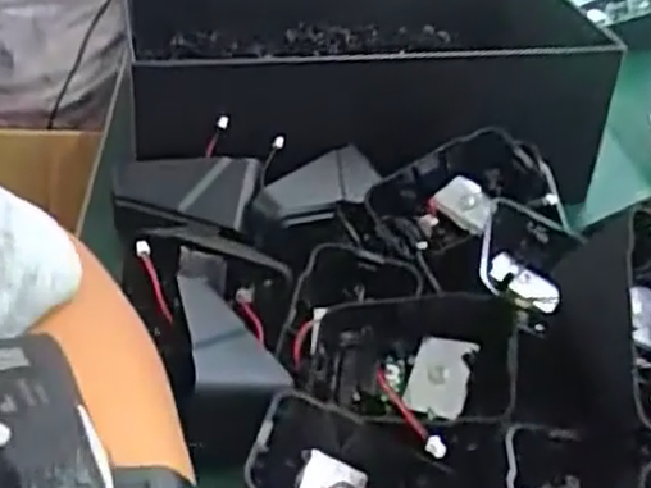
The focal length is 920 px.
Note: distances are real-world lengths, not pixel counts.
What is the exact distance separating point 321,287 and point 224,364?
0.193ft

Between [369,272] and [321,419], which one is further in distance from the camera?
[369,272]

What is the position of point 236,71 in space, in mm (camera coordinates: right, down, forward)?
(-38, -75, 392)

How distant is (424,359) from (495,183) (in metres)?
0.10

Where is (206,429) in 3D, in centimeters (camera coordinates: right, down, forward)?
(-3.9, 6.1, 30.2)

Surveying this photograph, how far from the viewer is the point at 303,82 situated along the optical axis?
0.40 m

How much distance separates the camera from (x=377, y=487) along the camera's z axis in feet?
0.97

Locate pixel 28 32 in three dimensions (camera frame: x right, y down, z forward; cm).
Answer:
(-28.8, -20.5, 87.0)

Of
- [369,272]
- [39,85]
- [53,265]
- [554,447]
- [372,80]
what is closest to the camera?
[53,265]

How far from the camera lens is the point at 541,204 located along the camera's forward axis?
372 millimetres

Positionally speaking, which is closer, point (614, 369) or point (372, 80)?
point (614, 369)

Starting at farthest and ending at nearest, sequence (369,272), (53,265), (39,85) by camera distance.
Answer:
(39,85)
(369,272)
(53,265)

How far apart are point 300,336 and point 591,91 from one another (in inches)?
8.24

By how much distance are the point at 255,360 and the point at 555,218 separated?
0.465ft

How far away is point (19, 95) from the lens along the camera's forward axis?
0.93 m

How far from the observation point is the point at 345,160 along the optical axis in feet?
1.37

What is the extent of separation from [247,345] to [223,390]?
0.079ft

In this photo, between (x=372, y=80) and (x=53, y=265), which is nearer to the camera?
(x=53, y=265)

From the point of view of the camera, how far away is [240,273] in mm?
355

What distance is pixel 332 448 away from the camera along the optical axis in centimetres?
29.4

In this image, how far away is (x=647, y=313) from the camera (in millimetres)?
305

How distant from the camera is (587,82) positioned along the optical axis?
44.1 centimetres

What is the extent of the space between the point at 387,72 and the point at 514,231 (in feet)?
0.32
